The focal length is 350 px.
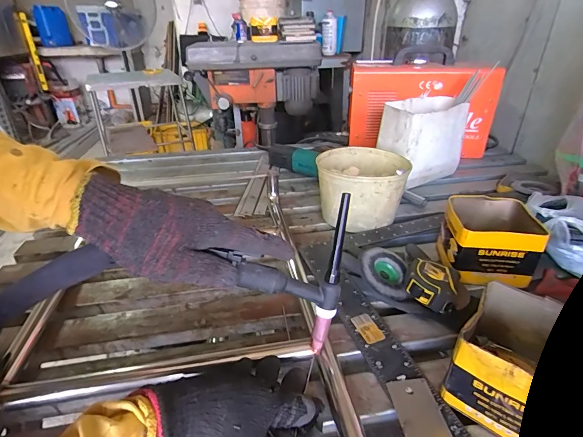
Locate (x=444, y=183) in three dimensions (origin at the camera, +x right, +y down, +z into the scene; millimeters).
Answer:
(386, -89, 893)

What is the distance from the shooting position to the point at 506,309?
405 mm

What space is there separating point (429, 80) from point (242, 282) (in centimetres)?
81.1

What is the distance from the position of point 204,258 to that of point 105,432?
14.1 cm

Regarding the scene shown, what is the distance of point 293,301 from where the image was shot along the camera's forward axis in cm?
49.5

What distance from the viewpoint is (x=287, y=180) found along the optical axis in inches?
35.15

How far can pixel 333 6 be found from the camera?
7.369 ft

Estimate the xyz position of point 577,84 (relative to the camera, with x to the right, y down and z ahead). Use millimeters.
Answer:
(791, -371, 980)

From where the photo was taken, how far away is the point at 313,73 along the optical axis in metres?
1.708

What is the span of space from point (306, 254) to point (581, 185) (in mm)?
552

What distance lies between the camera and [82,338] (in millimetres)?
447

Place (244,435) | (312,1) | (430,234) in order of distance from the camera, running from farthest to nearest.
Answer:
(312,1) > (430,234) > (244,435)

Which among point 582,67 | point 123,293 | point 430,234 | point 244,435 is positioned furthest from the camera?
point 582,67

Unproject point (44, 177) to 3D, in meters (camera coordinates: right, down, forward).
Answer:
(-0.196, -0.032, 0.281)

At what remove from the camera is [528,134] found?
3.666 ft

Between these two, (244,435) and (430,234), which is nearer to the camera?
(244,435)

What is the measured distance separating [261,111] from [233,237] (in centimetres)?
160.4

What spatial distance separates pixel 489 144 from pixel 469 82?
25.9 cm

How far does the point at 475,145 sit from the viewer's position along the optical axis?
1.004 m

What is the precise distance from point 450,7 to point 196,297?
1.163 m

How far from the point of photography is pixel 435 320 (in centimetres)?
46.4

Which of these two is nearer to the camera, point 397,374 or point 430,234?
point 397,374

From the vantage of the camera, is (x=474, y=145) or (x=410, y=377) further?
(x=474, y=145)
